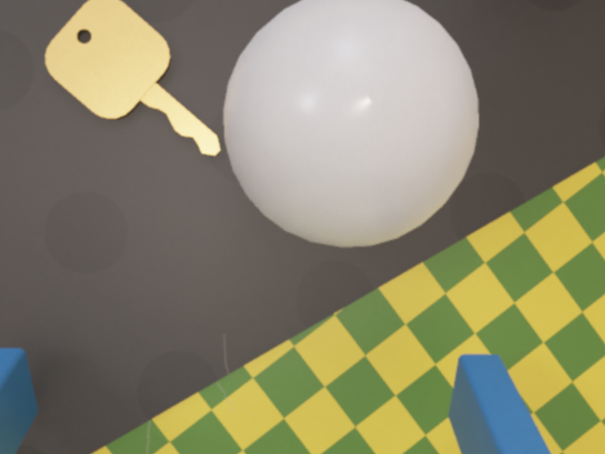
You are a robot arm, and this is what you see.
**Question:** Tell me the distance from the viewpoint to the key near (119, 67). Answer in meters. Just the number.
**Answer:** 0.155

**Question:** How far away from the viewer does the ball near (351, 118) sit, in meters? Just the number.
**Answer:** 0.108

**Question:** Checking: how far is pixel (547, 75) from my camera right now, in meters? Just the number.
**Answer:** 0.171

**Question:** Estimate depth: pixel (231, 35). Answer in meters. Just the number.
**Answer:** 0.162

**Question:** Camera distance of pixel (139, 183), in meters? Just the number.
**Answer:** 0.159

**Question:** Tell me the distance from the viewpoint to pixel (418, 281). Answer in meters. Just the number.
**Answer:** 0.168

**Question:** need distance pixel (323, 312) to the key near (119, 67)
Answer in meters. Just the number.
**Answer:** 0.086

